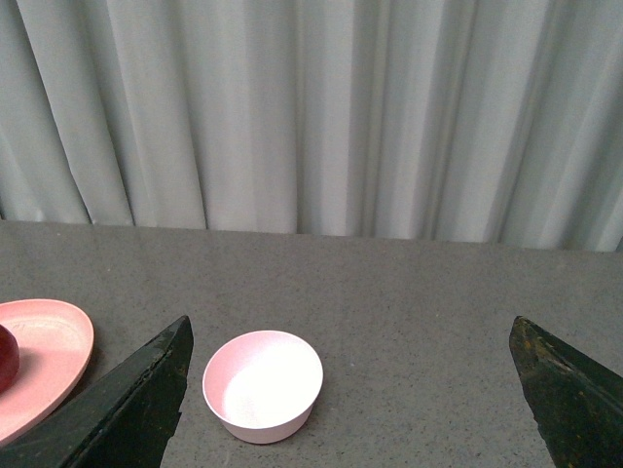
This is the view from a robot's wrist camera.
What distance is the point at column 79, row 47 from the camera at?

approx. 23 in

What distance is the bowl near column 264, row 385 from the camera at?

approx. 17 in

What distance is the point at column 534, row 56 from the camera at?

approx. 22 in

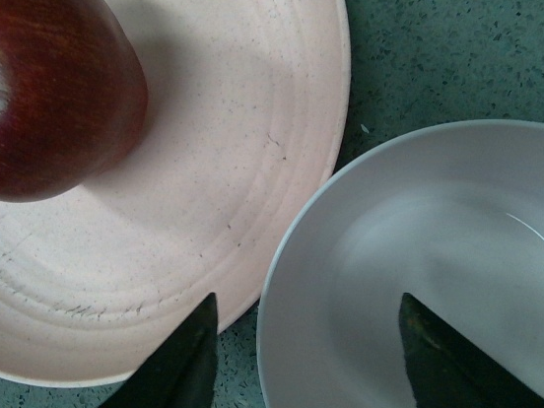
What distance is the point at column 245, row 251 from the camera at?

approx. 6 in

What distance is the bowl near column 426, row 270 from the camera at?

approx. 6 in

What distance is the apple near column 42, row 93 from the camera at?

approx. 4 in

